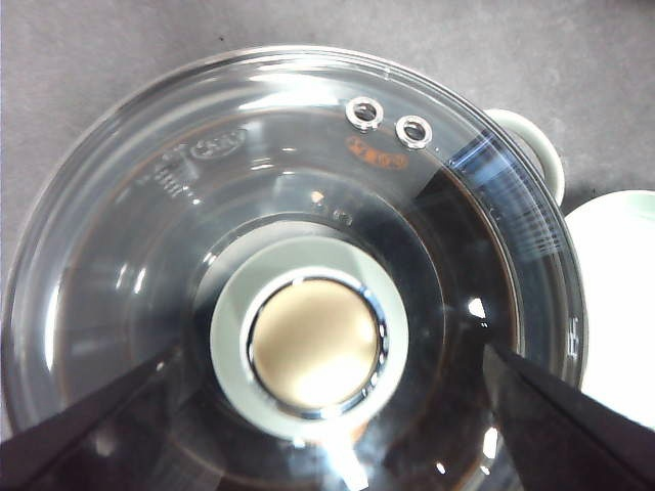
- camera-to-surface at 613,218 distance: 37.1 centimeters
- distance from camera to the surface at 338,407: 14.0 centimeters
- depth to the surface at 572,78: 39.1 centimeters
- farther from camera (the surface at 50,115 vs the surface at 286,180): the surface at 50,115
- distance the surface at 338,407 to the surface at 81,91: 31.3 centimeters
- measured depth of the surface at 81,91: 33.6 centimeters
- viewer distance to the surface at 227,130: 21.0 centimeters
